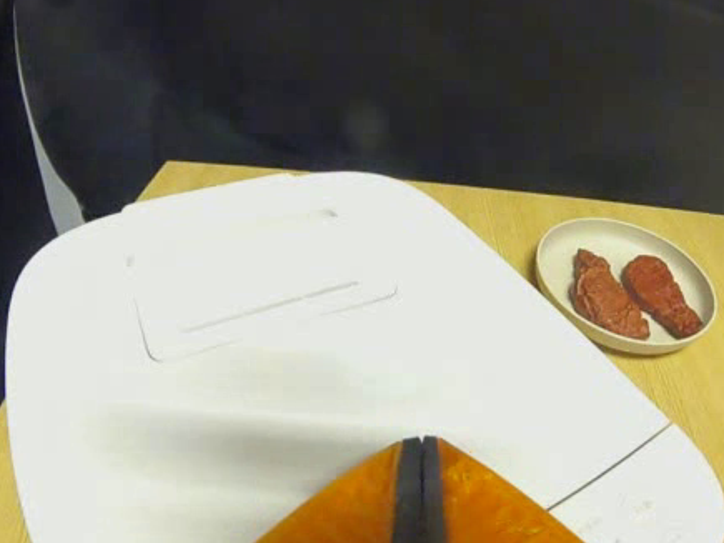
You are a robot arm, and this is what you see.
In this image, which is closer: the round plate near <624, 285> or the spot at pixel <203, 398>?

The spot at pixel <203, 398>

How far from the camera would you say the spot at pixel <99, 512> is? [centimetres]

15.3 centimetres

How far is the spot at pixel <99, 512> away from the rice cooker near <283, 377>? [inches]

3.7 inches

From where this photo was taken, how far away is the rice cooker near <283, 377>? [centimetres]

19.8 centimetres

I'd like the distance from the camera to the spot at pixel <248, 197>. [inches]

10.7 inches

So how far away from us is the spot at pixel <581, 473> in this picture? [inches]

6.0 inches

